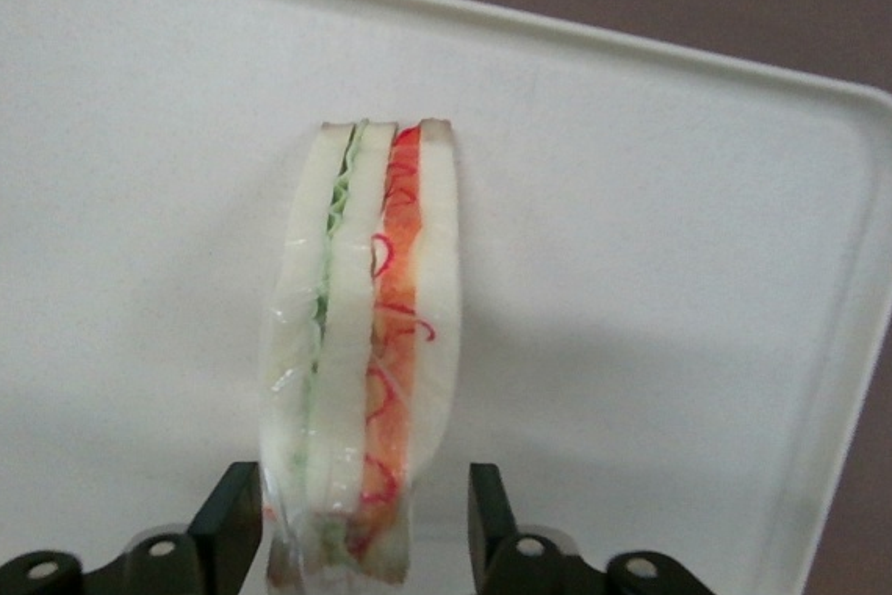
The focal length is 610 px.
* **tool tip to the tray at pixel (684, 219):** 15.2 centimeters.
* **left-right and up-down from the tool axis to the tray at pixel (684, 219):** Right by 11.4 centimeters, then up by 6.9 centimeters.
